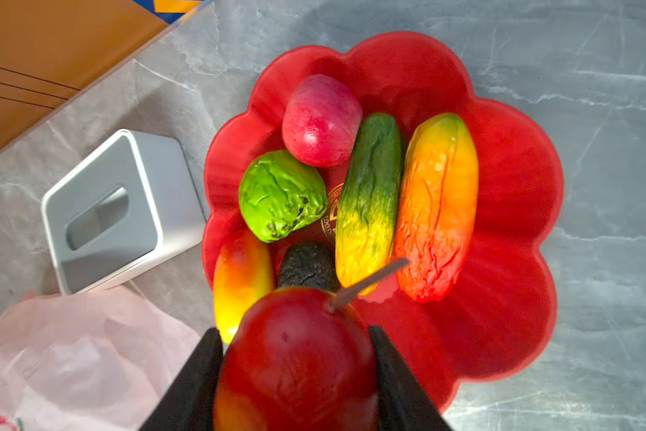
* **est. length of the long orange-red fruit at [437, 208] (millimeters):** 117
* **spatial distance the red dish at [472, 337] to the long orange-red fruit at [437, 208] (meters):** 0.083
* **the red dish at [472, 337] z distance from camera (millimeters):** 177
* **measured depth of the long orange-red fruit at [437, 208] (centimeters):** 16.8
